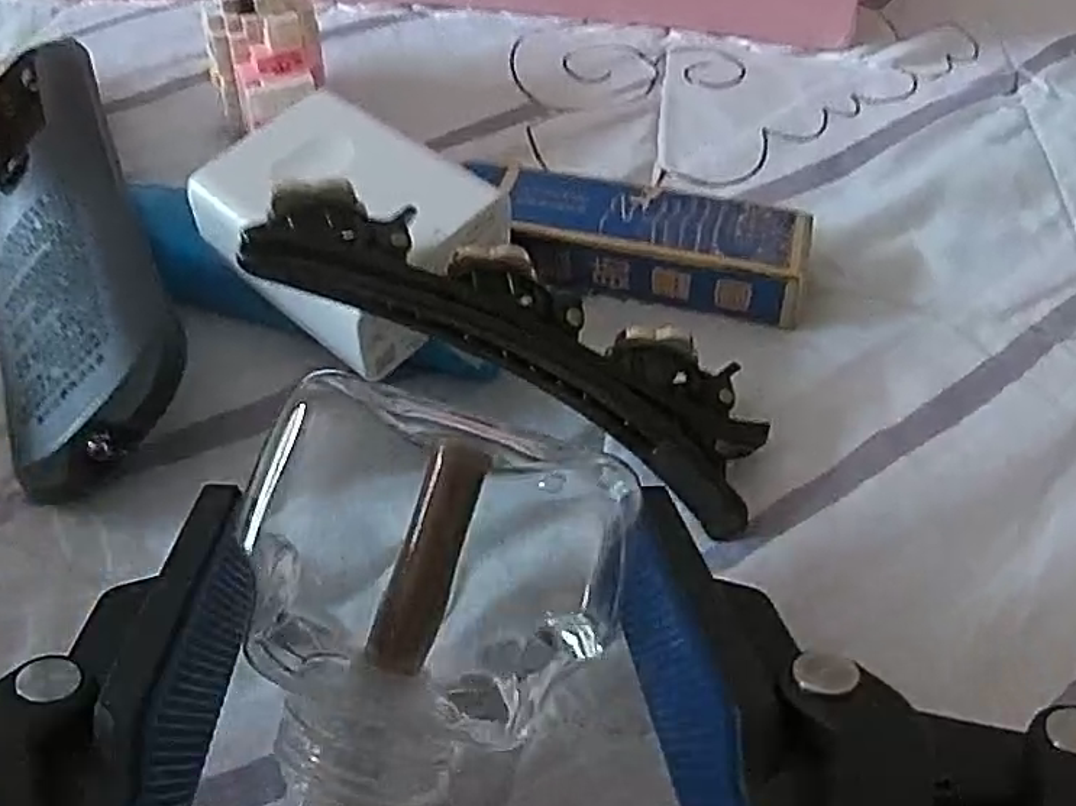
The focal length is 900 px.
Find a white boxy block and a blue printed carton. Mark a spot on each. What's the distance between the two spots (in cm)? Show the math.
White boxy block: at (329, 146), depth ≈ 16.9 cm
Blue printed carton: at (658, 251), depth ≈ 16.8 cm
Offset in the image plane ≈ 6.6 cm
Depth offset = 16.9 - 16.8 = 0.1 cm
Total distance = √(offset in the image plane² + depth offset²) = √(6.6² + 0.1²) = 6.6 cm
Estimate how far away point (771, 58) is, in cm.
23.3
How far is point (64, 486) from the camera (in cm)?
14.8
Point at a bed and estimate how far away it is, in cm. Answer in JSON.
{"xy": [955, 308], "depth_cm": 16.2}
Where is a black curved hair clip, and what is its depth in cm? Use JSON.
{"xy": [520, 345], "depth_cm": 12.5}
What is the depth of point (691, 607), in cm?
8.8
